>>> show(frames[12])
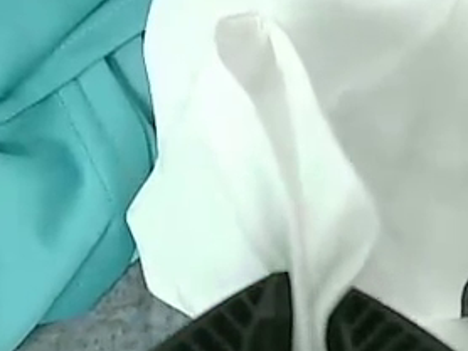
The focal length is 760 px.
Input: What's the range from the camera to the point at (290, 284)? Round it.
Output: 13 cm
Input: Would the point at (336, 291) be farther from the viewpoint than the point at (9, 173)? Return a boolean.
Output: false
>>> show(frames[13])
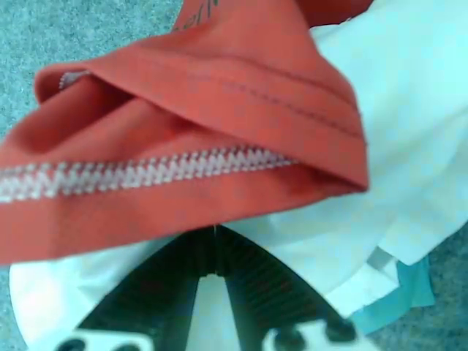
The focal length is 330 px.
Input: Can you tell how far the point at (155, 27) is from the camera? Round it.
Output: 20 cm
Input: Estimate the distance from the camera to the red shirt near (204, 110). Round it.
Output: 7 cm
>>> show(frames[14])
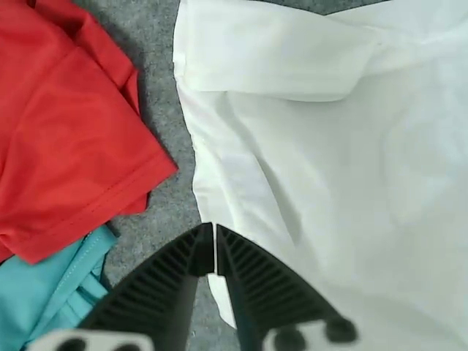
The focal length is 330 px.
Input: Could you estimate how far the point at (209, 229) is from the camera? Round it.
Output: 13 cm
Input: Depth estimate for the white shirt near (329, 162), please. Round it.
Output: 22 cm
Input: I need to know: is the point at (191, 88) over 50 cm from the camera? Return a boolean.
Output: false
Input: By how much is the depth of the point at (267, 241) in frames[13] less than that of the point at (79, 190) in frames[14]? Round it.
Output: 8 cm
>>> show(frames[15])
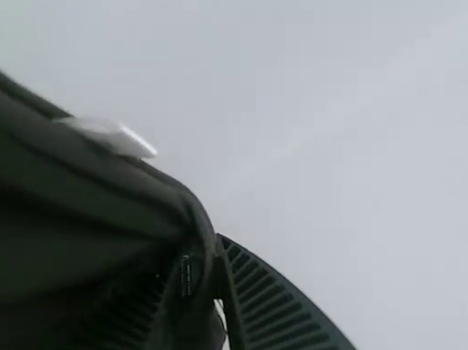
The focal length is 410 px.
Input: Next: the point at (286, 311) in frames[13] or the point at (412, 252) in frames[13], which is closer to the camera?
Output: the point at (286, 311) in frames[13]
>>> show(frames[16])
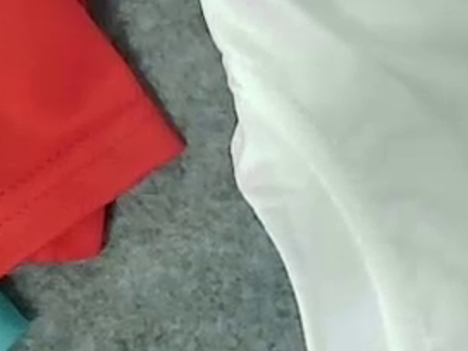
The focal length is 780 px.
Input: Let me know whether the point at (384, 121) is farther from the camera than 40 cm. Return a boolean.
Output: false
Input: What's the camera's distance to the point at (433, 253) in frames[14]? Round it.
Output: 22 cm
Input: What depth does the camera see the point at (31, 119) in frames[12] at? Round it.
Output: 23 cm
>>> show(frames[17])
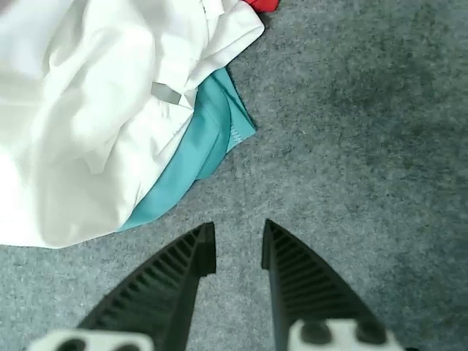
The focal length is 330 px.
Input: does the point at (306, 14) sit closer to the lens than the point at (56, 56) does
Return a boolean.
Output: false
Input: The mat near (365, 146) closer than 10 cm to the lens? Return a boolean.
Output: false
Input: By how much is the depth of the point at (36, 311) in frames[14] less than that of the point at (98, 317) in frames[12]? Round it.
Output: 5 cm
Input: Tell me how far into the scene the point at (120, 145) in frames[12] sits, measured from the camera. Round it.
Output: 23 cm
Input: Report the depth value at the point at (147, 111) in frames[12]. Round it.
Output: 24 cm
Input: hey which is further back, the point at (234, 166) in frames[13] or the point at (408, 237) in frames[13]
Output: the point at (408, 237) in frames[13]
